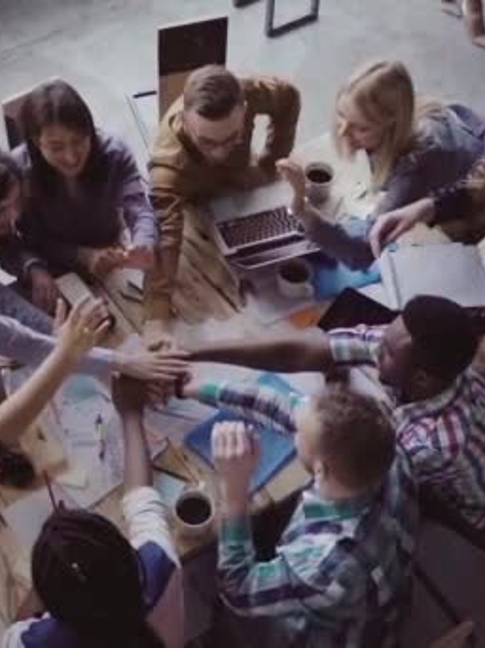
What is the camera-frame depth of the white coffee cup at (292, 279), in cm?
251.4
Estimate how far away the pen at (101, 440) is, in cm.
223.6
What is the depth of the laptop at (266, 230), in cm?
261.5
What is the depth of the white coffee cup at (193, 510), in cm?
210.5
